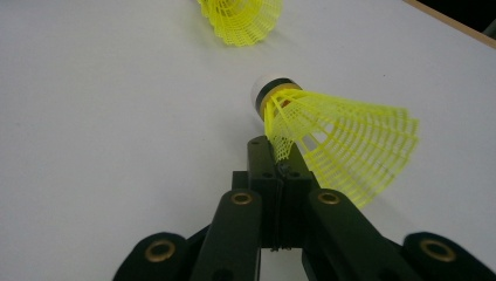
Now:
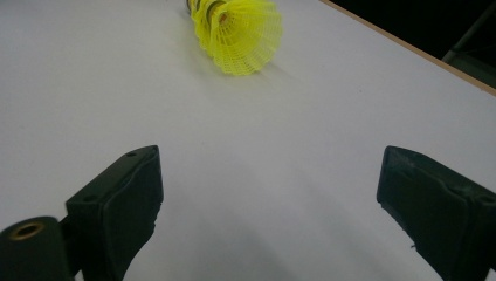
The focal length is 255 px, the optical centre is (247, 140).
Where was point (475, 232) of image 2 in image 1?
on the gripper
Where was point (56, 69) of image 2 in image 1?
[55, 60]
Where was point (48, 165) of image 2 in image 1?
[42, 165]
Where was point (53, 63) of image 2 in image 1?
[52, 54]
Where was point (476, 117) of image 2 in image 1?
out of view
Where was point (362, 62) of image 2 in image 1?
[388, 41]
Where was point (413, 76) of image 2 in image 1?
[448, 56]
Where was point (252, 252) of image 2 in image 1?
hidden
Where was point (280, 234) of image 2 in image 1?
hidden
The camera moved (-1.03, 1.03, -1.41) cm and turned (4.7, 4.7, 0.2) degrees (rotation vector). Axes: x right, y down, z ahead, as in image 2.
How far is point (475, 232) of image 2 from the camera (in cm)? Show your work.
In image 1: it moves with the camera, so can't triangulate
Depth by eye ≈ 6.0 cm
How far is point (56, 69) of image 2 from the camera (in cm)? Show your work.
In image 1: (55, 60)
Lens distortion: small
Without the rotation = (55, 60) rotated by (-4.7, -4.7, -0.2) degrees = (25, 79)
Disparity in x = 25 - 56 = -31 px
Pixels from centre = 25 - 247 = -222 px
Depth = (focal length * move right - pixels from centre * move ahead) / disparity = (255 * (-1.03) - (-222) * (-1.41)) / (-31) = (-262.65 - 313.02) / (-31) = -575.67 / (-31) = 18.6 cm
